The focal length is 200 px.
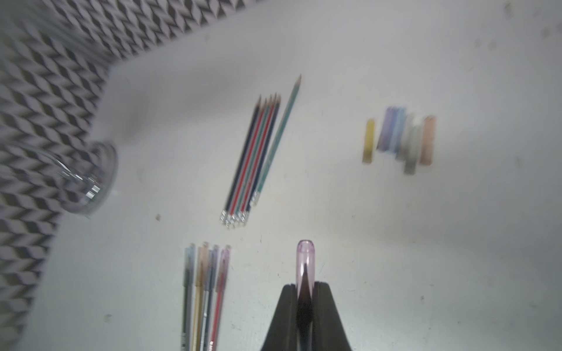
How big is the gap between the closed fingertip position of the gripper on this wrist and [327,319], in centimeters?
3.6

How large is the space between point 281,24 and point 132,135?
37.4cm

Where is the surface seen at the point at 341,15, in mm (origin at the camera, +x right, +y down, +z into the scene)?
(67, -236, 294)

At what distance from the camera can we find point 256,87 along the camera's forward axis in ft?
1.042

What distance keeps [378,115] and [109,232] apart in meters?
0.496

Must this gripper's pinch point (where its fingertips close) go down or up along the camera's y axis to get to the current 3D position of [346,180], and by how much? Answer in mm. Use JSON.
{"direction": "up", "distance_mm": 55}

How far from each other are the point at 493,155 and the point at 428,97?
81mm

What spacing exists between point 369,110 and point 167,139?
0.360 metres

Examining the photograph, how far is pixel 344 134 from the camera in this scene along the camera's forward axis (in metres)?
0.240

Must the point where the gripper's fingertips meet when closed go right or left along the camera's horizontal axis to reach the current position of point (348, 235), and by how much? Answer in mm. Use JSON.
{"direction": "right", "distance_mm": 55}

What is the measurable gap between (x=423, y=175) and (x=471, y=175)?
38mm

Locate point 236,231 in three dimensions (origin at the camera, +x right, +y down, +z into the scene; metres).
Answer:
(-0.080, 0.059, 0.262)

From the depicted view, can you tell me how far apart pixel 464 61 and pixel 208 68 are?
15.80 inches

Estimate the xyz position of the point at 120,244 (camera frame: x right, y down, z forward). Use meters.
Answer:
(-0.312, 0.100, 0.346)

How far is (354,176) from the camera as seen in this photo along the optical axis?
22.2 cm

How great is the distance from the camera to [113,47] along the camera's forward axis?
0.485m

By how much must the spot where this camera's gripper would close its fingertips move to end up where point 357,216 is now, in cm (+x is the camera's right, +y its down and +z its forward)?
(6.5, -1.9, 11.5)

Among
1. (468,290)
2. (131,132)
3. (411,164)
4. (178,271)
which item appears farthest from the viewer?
(131,132)

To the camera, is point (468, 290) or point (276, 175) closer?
point (468, 290)

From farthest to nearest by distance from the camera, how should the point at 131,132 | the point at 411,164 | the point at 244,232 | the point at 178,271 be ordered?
the point at 131,132 > the point at 178,271 > the point at 244,232 > the point at 411,164

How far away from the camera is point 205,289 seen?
0.256 meters

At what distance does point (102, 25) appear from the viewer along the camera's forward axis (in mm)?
440

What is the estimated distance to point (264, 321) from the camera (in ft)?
0.718

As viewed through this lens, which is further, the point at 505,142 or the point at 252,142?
the point at 252,142

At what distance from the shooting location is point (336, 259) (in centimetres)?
20.7

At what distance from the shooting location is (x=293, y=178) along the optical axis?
25.1 centimetres

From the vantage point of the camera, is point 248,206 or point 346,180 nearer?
point 346,180
